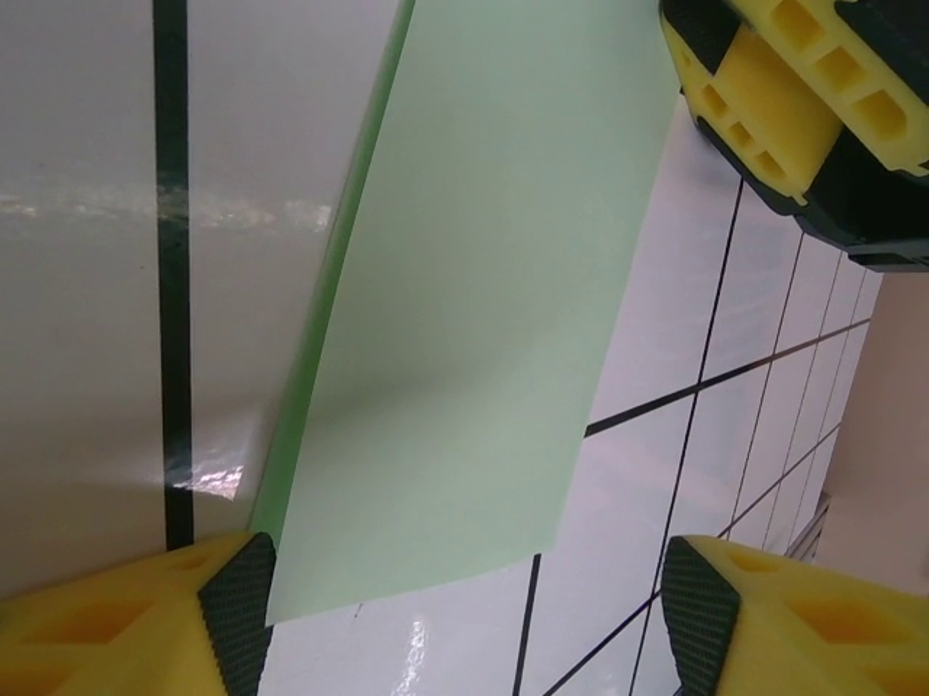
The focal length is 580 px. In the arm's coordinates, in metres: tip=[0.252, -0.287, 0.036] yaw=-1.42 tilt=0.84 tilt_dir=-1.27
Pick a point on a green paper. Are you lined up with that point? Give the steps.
Green paper: pixel (527, 116)
Going straight down, the gripper lands at: (364, 494)
Gap right in the image: about 0.046 m
Gap up in the image: about 0.070 m
Image right, in the arm's axes = (cos(yaw), sin(yaw)) = (cos(-1.42), sin(-1.42)) = (0.150, -0.989)
Image up, in the arm's axes = (-sin(yaw), cos(yaw)) = (0.989, 0.150)
Move = gap right * image right + gap up * image up = 0.046 * (0.150, -0.989) + 0.070 * (0.989, 0.150) = (0.076, -0.035) m
New position = tip + move = (0.252, -0.287) + (0.076, -0.035) = (0.328, -0.322) m
Length of the move = sqrt(0.076^2 + (-0.035)^2) = 0.084 m
Lined up (within 0.02 m)? 0.084 >= 0.02, so no
